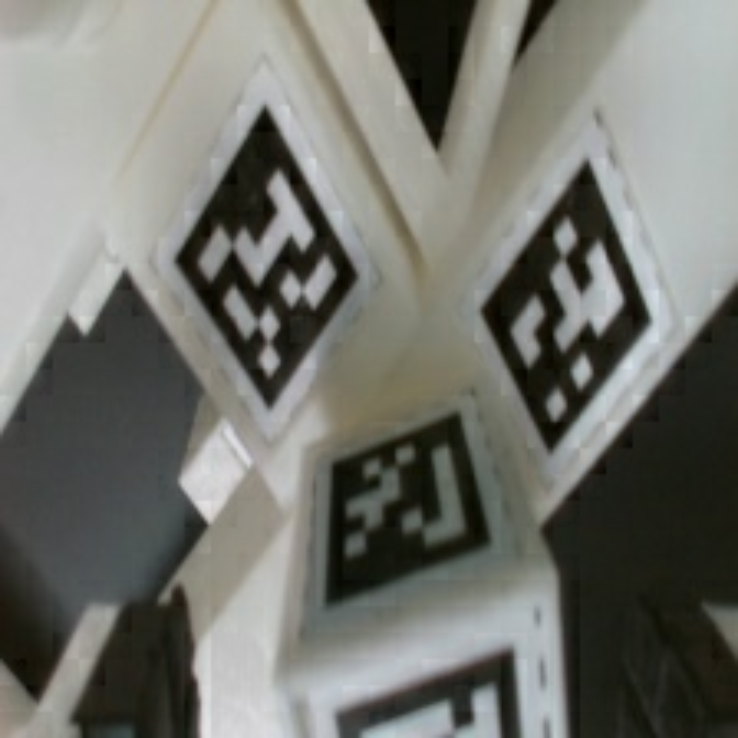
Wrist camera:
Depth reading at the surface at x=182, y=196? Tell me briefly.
Looks like 3.0 inches.
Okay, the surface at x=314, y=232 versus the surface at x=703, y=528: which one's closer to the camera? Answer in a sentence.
The surface at x=314, y=232 is closer.
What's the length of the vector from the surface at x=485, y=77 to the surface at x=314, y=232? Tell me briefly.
1.2 inches or so.
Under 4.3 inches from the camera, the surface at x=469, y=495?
yes
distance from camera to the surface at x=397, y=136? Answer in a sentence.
It's roughly 3.3 inches from the lens.
